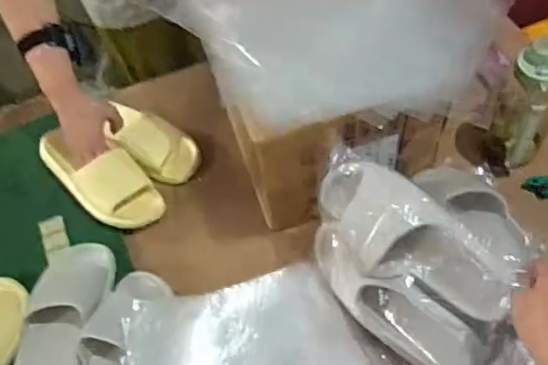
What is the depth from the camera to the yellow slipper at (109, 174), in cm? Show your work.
Edge pixels: (56, 130), (143, 228)
Physical size parallel to the image plane ≈ 22.0 cm
Apparent size = √((143 - 56)² + (228 - 130)²) = 131 px
Focal length ≈ 530 px
Depth = focal length · physical size / apparent size = 530 · 22.0 / 131 = 89.0 cm
